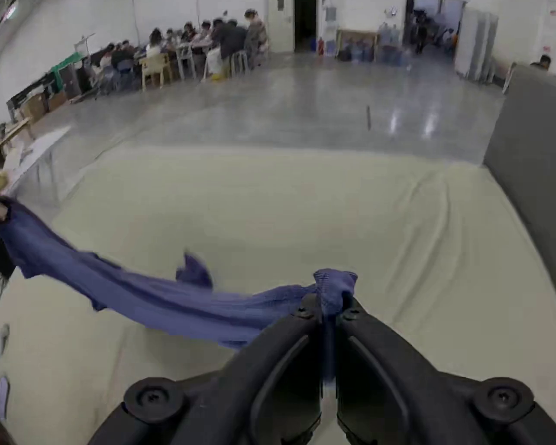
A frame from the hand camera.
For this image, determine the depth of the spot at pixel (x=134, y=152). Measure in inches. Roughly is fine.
46 inches

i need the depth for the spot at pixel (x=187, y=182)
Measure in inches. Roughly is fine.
36 inches

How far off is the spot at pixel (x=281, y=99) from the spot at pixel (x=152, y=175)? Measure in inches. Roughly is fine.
97 inches

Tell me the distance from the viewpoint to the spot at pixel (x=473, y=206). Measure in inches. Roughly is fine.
25 inches

